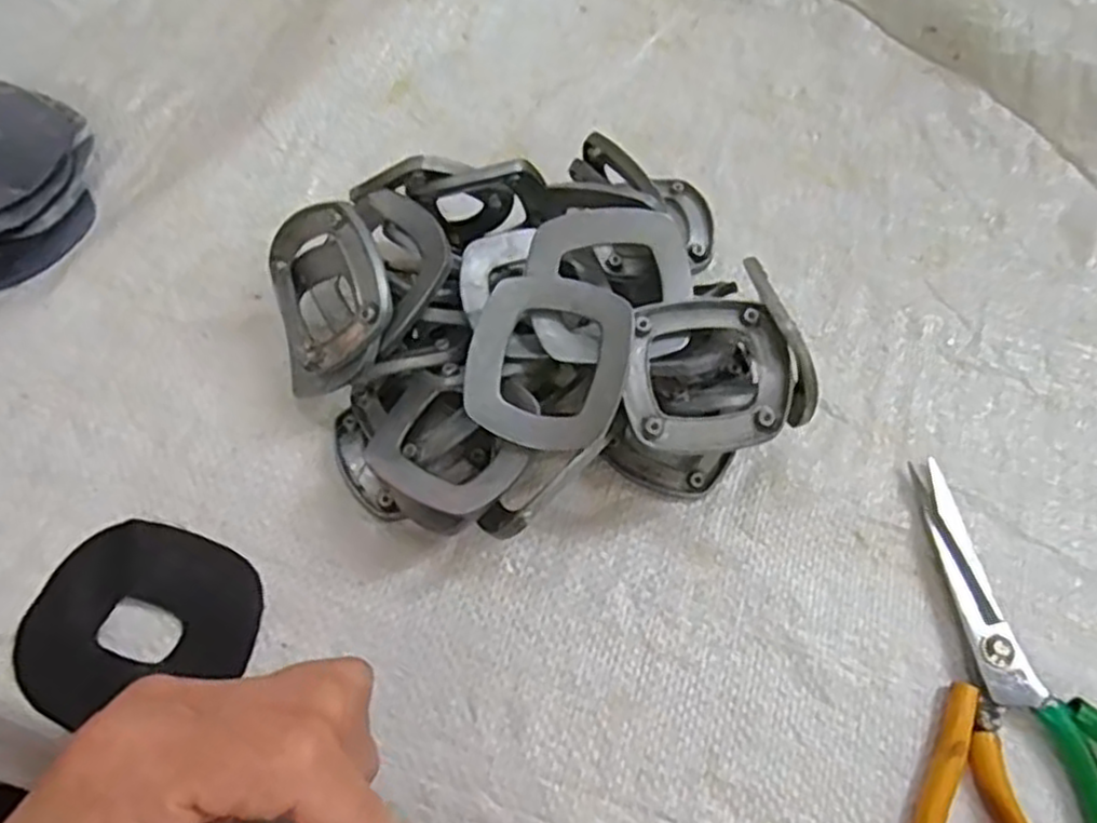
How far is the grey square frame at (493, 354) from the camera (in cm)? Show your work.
Opposite edges: (546, 276), (546, 452)
Real size ≈ 6.3 cm
Size in pixels = 452 - 276 = 176 px
Focal length ≈ 800 px
Distance = focal length · real size / size in pixels = 800 · 6.3 / 176 = 28.6 cm
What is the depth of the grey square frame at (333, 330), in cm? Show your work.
Opposite edges: (312, 205), (347, 385)
Real size ≈ 7.3 cm
Size in pixels = √((347 - 312)² + (385 - 205)²) = 183 px
Distance = focal length · real size / size in pixels = 800 · 7.3 / 183 = 31.9 cm
